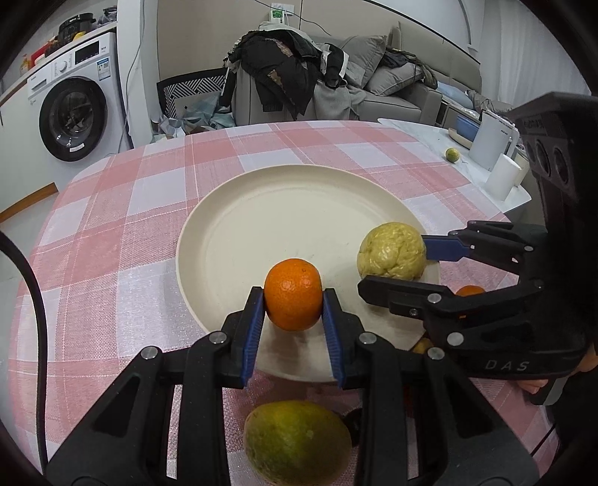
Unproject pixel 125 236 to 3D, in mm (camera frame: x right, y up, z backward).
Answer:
(-160, -2, -179)

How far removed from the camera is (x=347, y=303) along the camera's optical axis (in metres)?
0.151

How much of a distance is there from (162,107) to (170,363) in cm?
172.0

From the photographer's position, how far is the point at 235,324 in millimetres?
87

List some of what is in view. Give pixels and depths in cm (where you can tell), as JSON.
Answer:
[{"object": "orange", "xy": [293, 294], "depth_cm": 10.5}, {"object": "green-yellow citrus", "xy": [297, 441]}, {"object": "cream plate", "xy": [262, 209], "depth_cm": 20.6}]

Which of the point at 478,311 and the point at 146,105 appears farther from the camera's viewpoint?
the point at 146,105

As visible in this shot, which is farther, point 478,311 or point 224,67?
point 224,67

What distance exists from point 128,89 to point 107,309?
1.195 m

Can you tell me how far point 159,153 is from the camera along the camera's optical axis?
0.958ft

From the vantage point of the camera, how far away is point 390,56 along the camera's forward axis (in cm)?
107.4

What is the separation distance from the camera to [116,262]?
0.158 metres

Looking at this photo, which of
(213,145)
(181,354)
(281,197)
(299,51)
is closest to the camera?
(181,354)

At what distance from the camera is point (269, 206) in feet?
0.686

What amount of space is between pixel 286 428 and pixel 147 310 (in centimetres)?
12.5

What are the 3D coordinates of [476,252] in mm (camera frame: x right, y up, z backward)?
(130, -13, -124)

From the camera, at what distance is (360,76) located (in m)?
1.090

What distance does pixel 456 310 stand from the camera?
0.251ft

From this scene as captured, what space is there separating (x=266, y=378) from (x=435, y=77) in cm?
177.4
